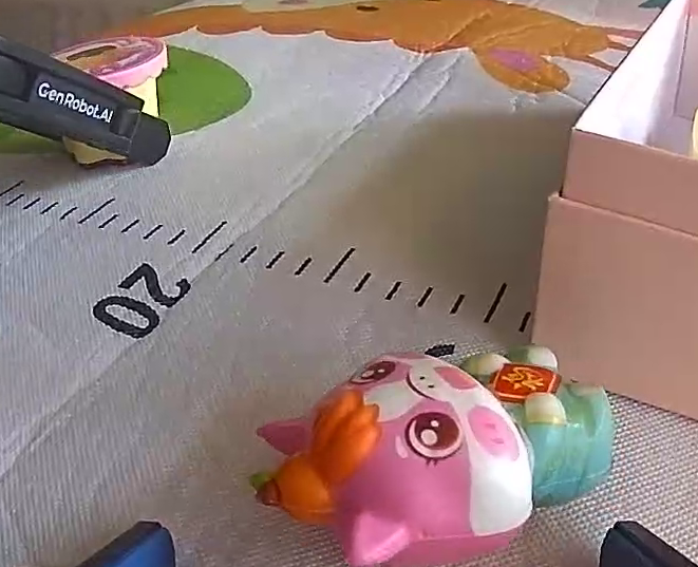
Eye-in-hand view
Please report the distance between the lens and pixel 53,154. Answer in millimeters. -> approx. 323 millimeters
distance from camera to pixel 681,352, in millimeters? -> approx. 181 millimeters
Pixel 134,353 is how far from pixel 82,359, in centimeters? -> approx. 1.5 centimeters
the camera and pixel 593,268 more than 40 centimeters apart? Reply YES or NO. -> NO
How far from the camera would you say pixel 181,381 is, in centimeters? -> approx. 20.5 centimeters
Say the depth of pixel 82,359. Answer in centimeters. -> approx. 21.3 centimeters
